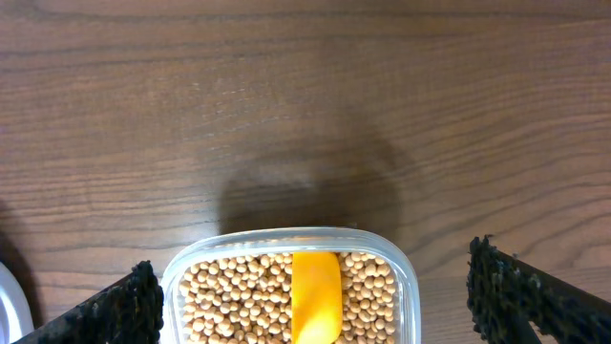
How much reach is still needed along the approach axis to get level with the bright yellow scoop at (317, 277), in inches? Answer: Around 2.9 in.
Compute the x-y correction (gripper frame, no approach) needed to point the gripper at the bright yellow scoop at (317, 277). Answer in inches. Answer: 0.3 in to the right, 2.6 in down.
